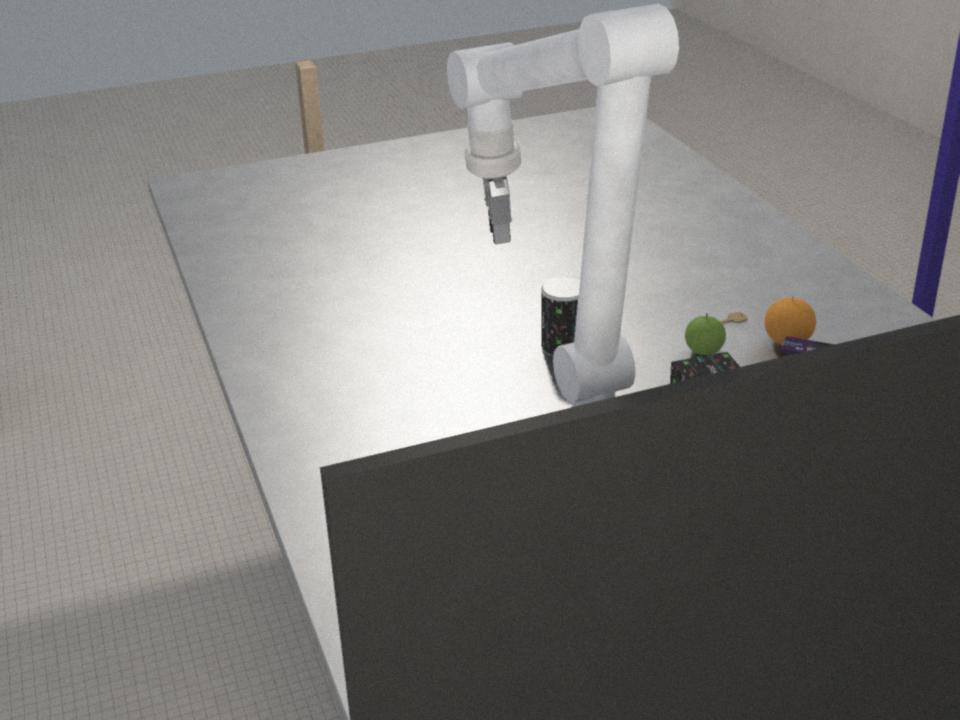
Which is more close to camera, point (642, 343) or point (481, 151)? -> point (481, 151)
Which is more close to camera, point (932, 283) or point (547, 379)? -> point (547, 379)
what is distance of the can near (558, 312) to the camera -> 6.2ft
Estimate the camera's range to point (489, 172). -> 5.6ft
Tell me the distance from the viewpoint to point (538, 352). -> 6.4ft
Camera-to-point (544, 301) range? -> 6.3ft
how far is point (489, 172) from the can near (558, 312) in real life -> 0.9ft
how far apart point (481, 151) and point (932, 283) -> 7.1ft
